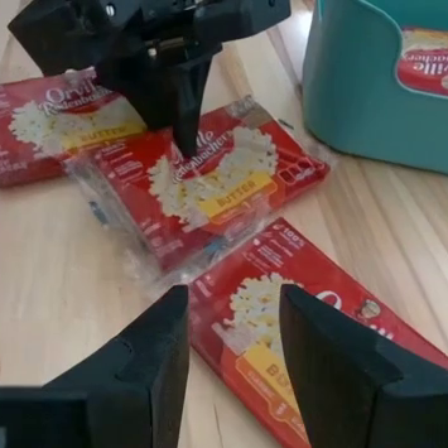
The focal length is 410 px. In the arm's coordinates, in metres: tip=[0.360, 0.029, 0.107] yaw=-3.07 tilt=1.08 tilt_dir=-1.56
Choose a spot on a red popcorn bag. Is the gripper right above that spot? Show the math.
Red popcorn bag: pixel (235, 336)
Going straight down, the gripper lands at: (195, 426)
Offset right in the picture ~ 0.019 m
Offset up in the picture ~ 0.044 m
Picture right, in the arm's axes = (cos(yaw), sin(yaw)) = (cos(-3.07), sin(-3.07)) = (-0.997, -0.072)
Picture up, in the arm's axes = (-sin(yaw), cos(yaw)) = (0.072, -0.997)
Move = offset right * picture right + offset up * picture up = 0.019 * (-0.997, -0.072) + 0.044 * (0.072, -0.997) = (-0.016, -0.045) m
Target = tip + move = (0.360, 0.029) + (-0.016, -0.045) = (0.344, -0.016) m
Distance to move = sqrt((-0.016)**2 + (-0.045)**2) = 0.048 m
Lined up (within 0.02 m)? 0.048 >= 0.02, so no
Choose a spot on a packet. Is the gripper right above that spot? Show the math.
Packet: pixel (184, 203)
Going straight down, the gripper lands at: (195, 426)
Offset right in the picture ~ -0.011 m
Offset up in the picture ~ 0.134 m
Picture right, in the arm's axes = (cos(yaw), sin(yaw)) = (cos(-3.07), sin(-3.07)) = (-0.997, -0.072)
Picture up, in the arm's axes = (-sin(yaw), cos(yaw)) = (0.072, -0.997)
Move = offset right * picture right + offset up * picture up = -0.011 * (-0.997, -0.072) + 0.134 * (0.072, -0.997) = (0.021, -0.133) m
Target = tip + move = (0.360, 0.029) + (0.021, -0.133) = (0.381, -0.104) m
Distance to move = sqrt(0.021**2 + (-0.133)**2) = 0.135 m
Lined up (within 0.02 m)? 0.135 >= 0.02, so no
